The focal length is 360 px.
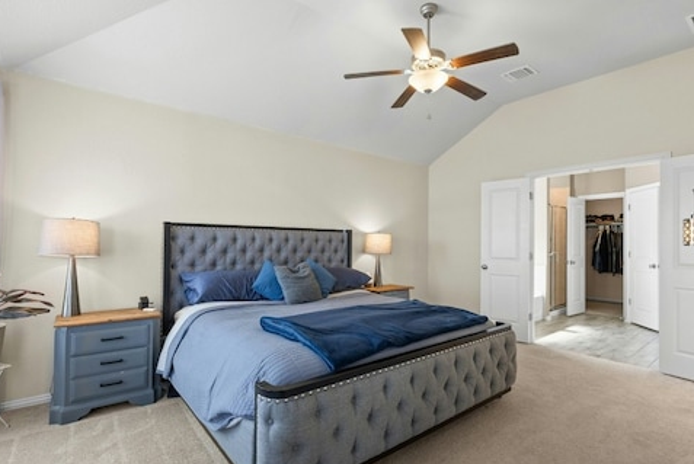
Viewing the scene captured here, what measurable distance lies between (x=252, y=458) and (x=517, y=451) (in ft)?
5.23

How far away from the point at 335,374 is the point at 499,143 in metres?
4.39

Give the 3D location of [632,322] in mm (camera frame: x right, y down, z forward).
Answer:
(4614, 1471, 5646)

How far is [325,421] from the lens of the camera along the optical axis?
5.42 ft

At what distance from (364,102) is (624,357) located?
4166 millimetres

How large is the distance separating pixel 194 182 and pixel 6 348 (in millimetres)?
1970

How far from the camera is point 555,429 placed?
237cm

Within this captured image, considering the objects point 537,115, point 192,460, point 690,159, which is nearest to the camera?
point 192,460

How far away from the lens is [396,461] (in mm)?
2042

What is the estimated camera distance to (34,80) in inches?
119

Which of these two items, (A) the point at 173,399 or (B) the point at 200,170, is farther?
(B) the point at 200,170

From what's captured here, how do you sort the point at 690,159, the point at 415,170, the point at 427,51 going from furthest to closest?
the point at 415,170, the point at 690,159, the point at 427,51

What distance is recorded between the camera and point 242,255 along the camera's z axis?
3.90 meters

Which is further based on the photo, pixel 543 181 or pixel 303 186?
pixel 543 181

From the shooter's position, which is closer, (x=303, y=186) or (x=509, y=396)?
(x=509, y=396)

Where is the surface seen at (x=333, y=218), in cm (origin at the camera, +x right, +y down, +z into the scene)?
(-16, -15, 477)

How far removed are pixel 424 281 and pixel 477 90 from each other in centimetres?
340

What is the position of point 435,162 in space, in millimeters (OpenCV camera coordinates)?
(1429, -1092, 5819)

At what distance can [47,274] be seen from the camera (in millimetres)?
2965

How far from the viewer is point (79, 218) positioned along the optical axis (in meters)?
3.09

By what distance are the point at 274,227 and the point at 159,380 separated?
6.24ft

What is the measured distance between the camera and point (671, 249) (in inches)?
136

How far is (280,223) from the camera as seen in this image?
4.27 meters
